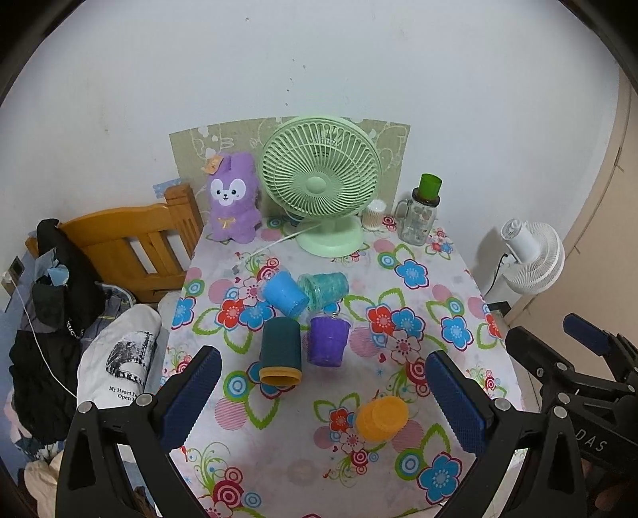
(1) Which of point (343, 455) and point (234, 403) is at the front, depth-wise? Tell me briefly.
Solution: Point (343, 455) and point (234, 403) differ in depth, and the closer of them is point (343, 455).
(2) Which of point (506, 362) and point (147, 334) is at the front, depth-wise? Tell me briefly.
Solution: Point (506, 362) and point (147, 334) differ in depth, and the closer of them is point (506, 362).
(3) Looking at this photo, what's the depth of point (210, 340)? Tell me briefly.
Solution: The distance between the lens and point (210, 340) is 42.4 centimeters.
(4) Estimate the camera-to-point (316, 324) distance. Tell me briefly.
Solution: The range from the camera to point (316, 324) is 39.4 centimeters.
